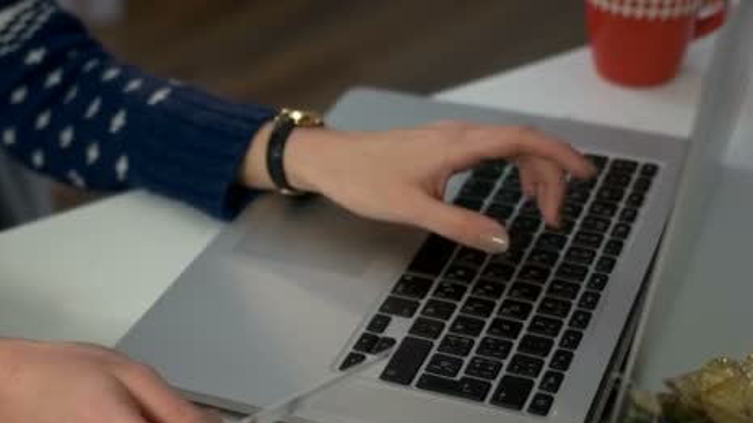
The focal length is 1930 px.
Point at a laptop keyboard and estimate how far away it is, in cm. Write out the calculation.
Position in the image: (508, 292)
Edge pixels: (391, 383), (654, 165)
Size in the image = sqrt((654 - 391)**2 + (383 - 165)**2) = 342 px
Actual size ~ 16.4 cm
Distance from the camera = focal length * actual size / size in the image = 1930 * 16.4 / 342 = 92.5 cm
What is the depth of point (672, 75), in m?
1.15
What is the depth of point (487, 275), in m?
0.94
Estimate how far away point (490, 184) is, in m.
1.02
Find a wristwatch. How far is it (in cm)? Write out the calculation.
Position in the image: (280, 143)
Edge pixels: (277, 189), (296, 109)
Size in the image = sqrt((296 - 277)**2 + (189 - 109)**2) = 82 px
Actual size ~ 4.4 cm
Distance from the camera = focal length * actual size / size in the image = 1930 * 4.4 / 82 = 103.6 cm
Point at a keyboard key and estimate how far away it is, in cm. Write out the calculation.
Position in the image: (456, 388)
Edge pixels: (417, 381), (487, 391)
Size in the image = sqrt((487 - 417)**2 + (391 - 381)**2) = 71 px
Actual size ~ 3.2 cm
Distance from the camera = focal length * actual size / size in the image = 1930 * 3.2 / 71 = 87.0 cm
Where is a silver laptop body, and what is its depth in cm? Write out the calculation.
Position in the image: (353, 275)
Edge pixels: (119, 348), (646, 275)
Size in the image = sqrt((646 - 119)**2 + (348 - 275)**2) = 532 px
Actual size ~ 25.2 cm
Distance from the camera = focal length * actual size / size in the image = 1930 * 25.2 / 532 = 91.4 cm
